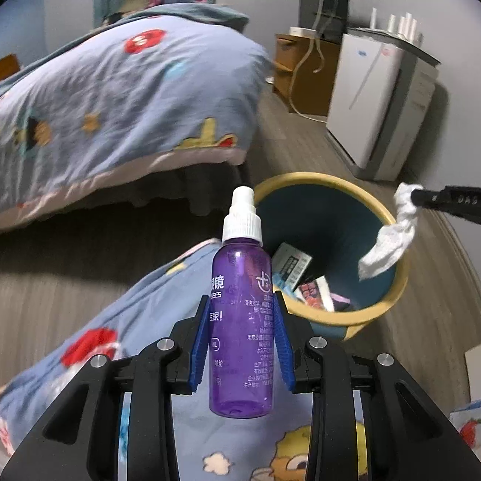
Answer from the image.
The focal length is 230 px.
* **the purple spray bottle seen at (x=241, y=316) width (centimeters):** 2.9
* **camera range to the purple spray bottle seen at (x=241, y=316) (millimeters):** 98
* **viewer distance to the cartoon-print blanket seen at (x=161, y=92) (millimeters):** 250
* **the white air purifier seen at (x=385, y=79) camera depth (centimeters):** 47.9
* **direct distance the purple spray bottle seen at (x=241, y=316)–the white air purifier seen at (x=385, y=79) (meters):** 0.825
